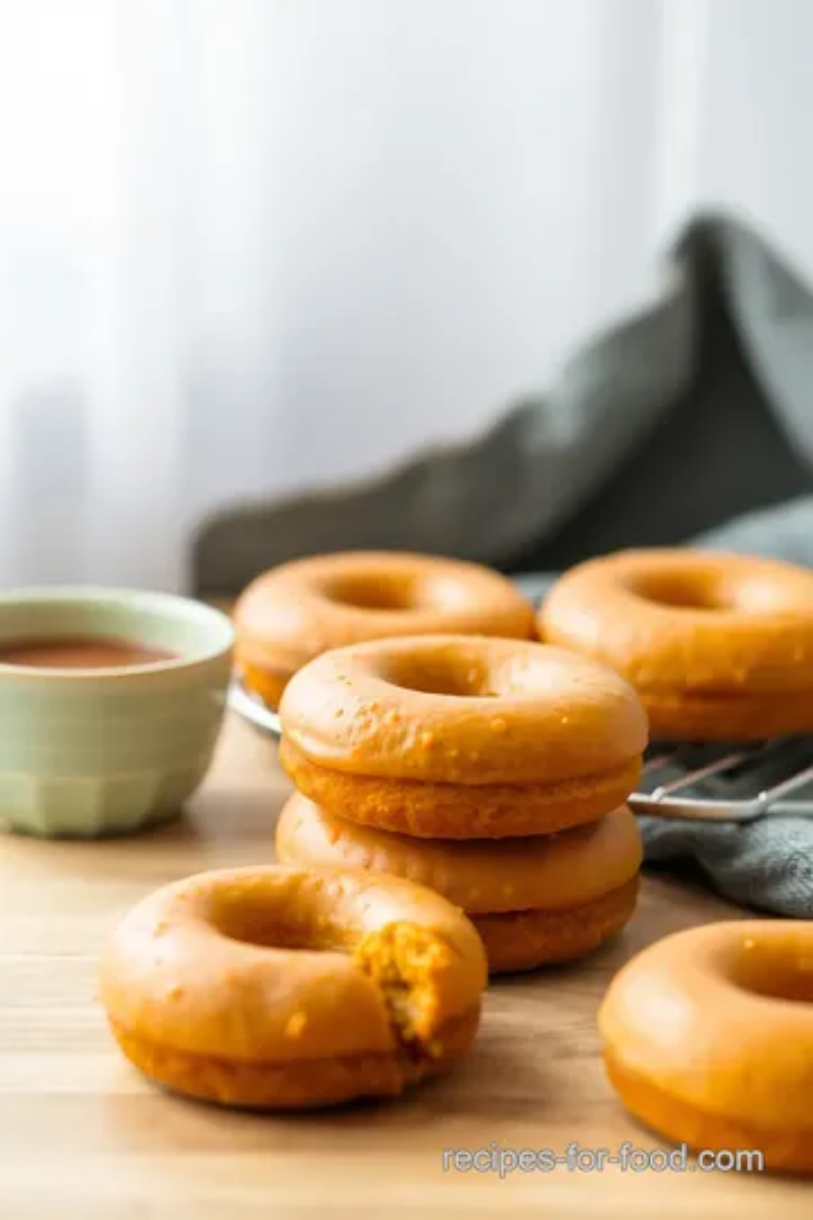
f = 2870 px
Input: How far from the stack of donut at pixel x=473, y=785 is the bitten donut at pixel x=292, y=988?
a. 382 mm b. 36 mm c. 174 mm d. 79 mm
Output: d
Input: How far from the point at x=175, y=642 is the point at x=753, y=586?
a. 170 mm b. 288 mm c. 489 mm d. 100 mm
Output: a
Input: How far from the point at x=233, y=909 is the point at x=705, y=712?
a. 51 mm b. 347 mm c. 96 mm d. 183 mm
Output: d
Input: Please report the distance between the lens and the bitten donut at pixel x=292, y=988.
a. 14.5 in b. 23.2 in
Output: b
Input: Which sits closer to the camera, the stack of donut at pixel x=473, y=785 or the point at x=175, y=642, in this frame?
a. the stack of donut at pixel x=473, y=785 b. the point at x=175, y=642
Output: a
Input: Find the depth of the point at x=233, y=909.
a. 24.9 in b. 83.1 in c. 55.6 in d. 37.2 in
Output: a
